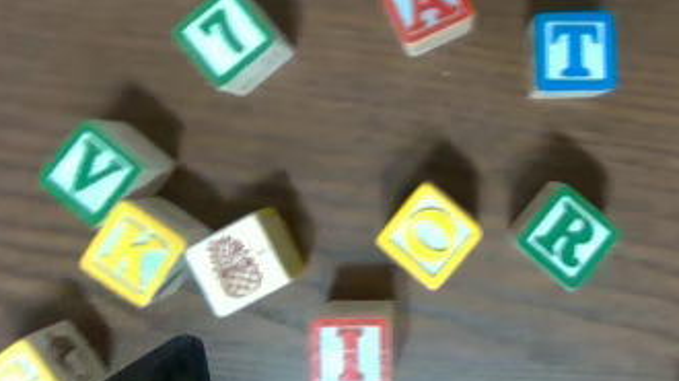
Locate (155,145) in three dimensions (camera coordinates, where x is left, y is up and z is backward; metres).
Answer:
(0.076, 0.020, -0.297)

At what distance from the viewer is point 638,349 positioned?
26.9 cm

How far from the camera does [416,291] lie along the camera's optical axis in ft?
0.928

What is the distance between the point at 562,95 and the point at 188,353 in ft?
0.635

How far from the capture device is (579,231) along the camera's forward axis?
0.242 m

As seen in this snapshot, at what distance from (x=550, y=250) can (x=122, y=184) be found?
0.162 m

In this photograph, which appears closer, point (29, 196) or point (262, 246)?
point (262, 246)

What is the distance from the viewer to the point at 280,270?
26.0 centimetres

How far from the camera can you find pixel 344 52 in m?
0.283

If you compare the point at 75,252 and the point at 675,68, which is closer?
the point at 675,68

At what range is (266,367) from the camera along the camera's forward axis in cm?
29.5

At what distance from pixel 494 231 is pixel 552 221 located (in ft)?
0.120

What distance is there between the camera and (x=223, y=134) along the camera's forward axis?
293mm

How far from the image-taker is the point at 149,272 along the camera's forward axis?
0.880 ft

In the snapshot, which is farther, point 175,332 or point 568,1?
point 175,332

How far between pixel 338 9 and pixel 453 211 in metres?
0.100

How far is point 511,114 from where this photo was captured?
27.3 cm

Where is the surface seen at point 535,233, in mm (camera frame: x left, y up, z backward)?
(-74, -16, -245)

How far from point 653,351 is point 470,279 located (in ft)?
0.272

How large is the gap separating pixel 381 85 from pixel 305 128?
37mm

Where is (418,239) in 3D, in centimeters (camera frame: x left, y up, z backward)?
(-3.0, -1.8, -25.1)
